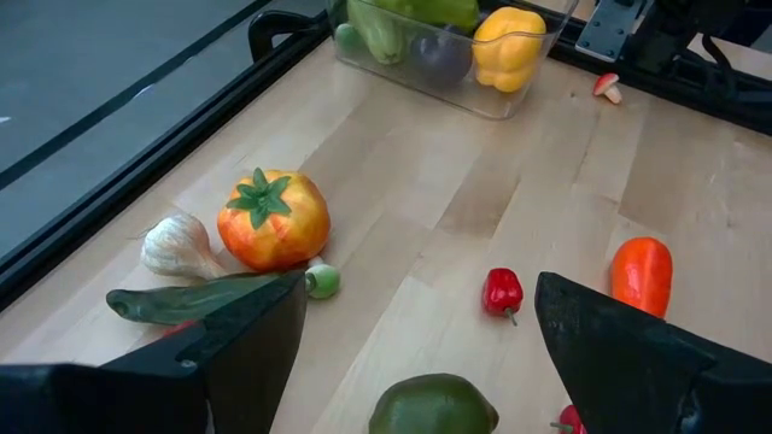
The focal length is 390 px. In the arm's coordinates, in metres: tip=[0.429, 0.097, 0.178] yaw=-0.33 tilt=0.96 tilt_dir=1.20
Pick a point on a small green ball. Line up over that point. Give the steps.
Small green ball: at (321, 281)
Where the gripper would land: (396, 398)
Error right in the picture ≈ -0.054 m
Error up in the picture ≈ 0.083 m
Picture right, in the arm's axes = (cos(yaw), sin(yaw)) = (cos(-0.33), sin(-0.33)) = (0.946, -0.324)
Picture up, in the arm's axes = (-sin(yaw), cos(yaw)) = (0.324, 0.946)
Move = error right * picture right + error up * picture up = -0.054 * (0.946, -0.324) + 0.083 * (0.324, 0.946) = (-0.024, 0.096) m
New position = tip + move = (0.429, 0.097) + (-0.024, 0.096) = (0.405, 0.193) m
Distance to move = sqrt((-0.024)^2 + 0.096^2) = 0.099 m
Lined up before moving (within 0.02 m)? 0.099 >= 0.02, so no
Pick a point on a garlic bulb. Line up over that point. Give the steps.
Garlic bulb: at (179, 245)
Where the gripper would land: (396, 398)
Error right in the picture ≈ -0.156 m
Error up in the picture ≈ 0.100 m
Picture right, in the arm's axes = (cos(yaw), sin(yaw)) = (cos(-0.33), sin(-0.33)) = (0.946, -0.324)
Picture up, in the arm's axes = (-sin(yaw), cos(yaw)) = (0.324, 0.946)
Move = error right * picture right + error up * picture up = -0.156 * (0.946, -0.324) + 0.100 * (0.324, 0.946) = (-0.115, 0.145) m
New position = tip + move = (0.429, 0.097) + (-0.115, 0.145) = (0.314, 0.242) m
Distance to move = sqrt((-0.115)^2 + 0.145^2) = 0.185 m
Lined up before moving (within 0.02 m)? 0.185 >= 0.02, so no
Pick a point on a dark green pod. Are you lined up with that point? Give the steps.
Dark green pod: at (193, 299)
Where the gripper would land: (396, 398)
Error right in the picture ≈ -0.138 m
Error up in the picture ≈ 0.063 m
Picture right, in the arm's axes = (cos(yaw), sin(yaw)) = (cos(-0.33), sin(-0.33)) = (0.946, -0.324)
Picture up, in the arm's axes = (-sin(yaw), cos(yaw)) = (0.324, 0.946)
Move = error right * picture right + error up * picture up = -0.138 * (0.946, -0.324) + 0.063 * (0.324, 0.946) = (-0.110, 0.104) m
New position = tip + move = (0.429, 0.097) + (-0.110, 0.104) = (0.319, 0.201) m
Distance to move = sqrt((-0.110)^2 + 0.104^2) = 0.151 m
Lined up (within 0.02 m)? 0.151 >= 0.02, so no
